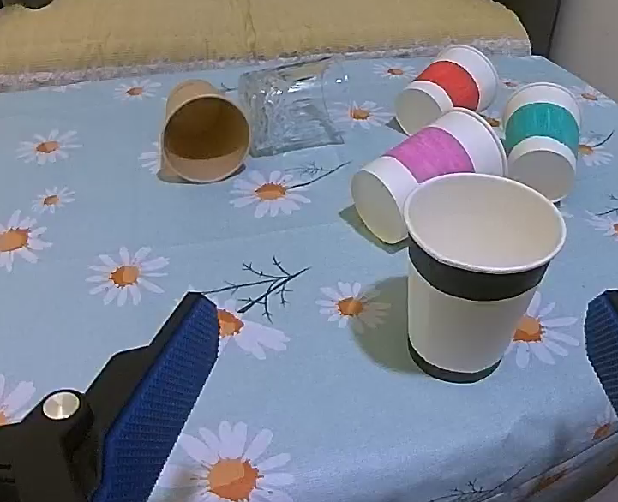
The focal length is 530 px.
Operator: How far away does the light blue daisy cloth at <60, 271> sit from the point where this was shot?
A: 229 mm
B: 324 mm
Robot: B
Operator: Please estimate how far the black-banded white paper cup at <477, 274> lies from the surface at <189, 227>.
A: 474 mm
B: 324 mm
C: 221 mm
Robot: C
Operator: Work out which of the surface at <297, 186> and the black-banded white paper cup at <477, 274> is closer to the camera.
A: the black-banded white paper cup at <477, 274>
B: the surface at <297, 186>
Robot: A
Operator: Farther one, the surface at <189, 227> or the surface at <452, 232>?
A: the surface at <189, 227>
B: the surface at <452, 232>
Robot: A
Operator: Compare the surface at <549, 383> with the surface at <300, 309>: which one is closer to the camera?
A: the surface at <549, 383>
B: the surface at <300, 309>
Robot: A
